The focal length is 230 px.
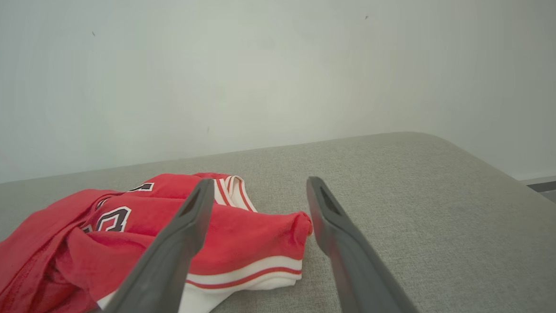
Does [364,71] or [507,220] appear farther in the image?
[364,71]

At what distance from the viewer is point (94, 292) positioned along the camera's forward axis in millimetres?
155

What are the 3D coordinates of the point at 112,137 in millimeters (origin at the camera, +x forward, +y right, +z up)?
(577, -418, 48)

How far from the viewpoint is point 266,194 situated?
0.29 meters

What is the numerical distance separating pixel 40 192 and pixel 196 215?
465 mm

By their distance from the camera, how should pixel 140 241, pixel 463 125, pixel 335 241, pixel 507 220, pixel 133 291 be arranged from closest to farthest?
pixel 133 291 < pixel 335 241 < pixel 140 241 < pixel 507 220 < pixel 463 125

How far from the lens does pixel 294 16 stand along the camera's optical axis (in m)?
0.51

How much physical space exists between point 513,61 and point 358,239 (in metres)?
0.75

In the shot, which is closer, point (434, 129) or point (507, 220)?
point (507, 220)

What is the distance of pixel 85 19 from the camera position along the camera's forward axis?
0.48 m

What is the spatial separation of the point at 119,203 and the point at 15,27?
603 millimetres

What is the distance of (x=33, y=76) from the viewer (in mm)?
514

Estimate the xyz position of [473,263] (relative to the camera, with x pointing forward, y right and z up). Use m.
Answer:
(0.190, 0.165, -0.090)

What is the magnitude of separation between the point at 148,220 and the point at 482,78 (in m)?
0.74

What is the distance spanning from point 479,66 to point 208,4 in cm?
61.8

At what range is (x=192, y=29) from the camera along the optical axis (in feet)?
1.65

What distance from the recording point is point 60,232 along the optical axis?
0.588 feet

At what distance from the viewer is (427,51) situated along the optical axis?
0.54 m

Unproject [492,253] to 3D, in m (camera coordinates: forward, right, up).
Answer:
(0.197, 0.188, -0.084)

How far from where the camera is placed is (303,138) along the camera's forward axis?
0.60 meters

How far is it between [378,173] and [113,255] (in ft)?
1.02

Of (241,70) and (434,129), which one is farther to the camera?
(434,129)

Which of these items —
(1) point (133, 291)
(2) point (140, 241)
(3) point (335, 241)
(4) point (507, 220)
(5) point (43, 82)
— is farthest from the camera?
(5) point (43, 82)
